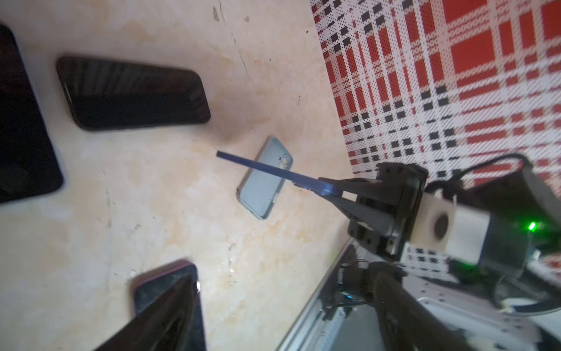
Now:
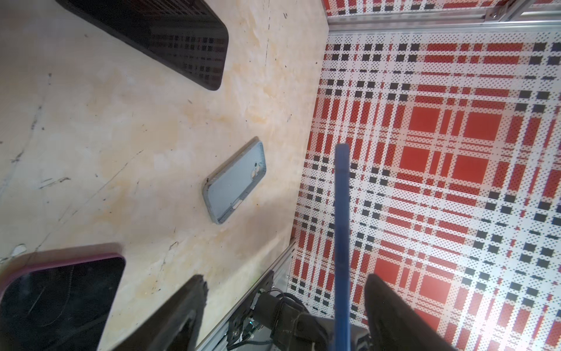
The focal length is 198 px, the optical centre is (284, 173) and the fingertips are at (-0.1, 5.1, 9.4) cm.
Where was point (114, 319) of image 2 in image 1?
[209, 307]
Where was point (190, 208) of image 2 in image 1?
[233, 215]
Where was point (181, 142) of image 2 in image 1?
[202, 171]
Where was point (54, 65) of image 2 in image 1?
[103, 165]
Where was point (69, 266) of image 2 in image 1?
[161, 277]
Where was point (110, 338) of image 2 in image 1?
[212, 321]
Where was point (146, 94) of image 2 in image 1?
[160, 152]
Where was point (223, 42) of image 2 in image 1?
[196, 83]
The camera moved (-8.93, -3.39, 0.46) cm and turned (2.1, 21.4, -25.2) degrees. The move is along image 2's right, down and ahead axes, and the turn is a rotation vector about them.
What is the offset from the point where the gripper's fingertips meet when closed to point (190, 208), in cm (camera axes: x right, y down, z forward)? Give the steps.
In image 1: (233, 215)
Lens distortion: small
With the camera's turn undone = (233, 215) rotated by (-2.1, -21.4, 25.2) degrees = (123, 182)
Disparity in x = 123 - 190 = -67 px
Pixels from centre = 123 - 284 = -161 px
Depth = (focal length * move right - pixels from centre * move ahead) / disparity = (198 * (-8.93) - (-161) * 0.46) / (-67) = (-1768.14 - (-74.06)) / (-67) = -1694.08 / (-67) = 25.3 cm
Right of the camera ≈ -12.1 cm
Down from the camera ≈ 4.2 cm
Offset = (right, down, depth) - fingertips = (-12.1, 4.2, 25.3) - (-0.1, 5.1, 9.4) = (-12.0, -0.9, 15.9) cm
Between the fingers? no
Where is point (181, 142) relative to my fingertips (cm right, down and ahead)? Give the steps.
In image 1: (202, 171)
Lens distortion: small
With the camera's turn undone = (202, 171) rotated by (-2.1, -21.4, 25.2) degrees = (108, 116)
Disparity in x = 108 - 181 = -73 px
Pixels from centre = 108 - 284 = -176 px
Depth = (focal length * move right - pixels from centre * move ahead) / disparity = (198 * (-8.93) - (-176) * 0.46) / (-73) = (-1768.14 - (-80.96)) / (-73) = -1687.18 / (-73) = 23.1 cm
Right of the camera ≈ -12.0 cm
Down from the camera ≈ -3.4 cm
Offset = (right, down, depth) - fingertips = (-12.0, -3.4, 23.1) - (-0.1, 5.1, 9.4) = (-11.9, -8.5, 13.7) cm
Between the fingers? no
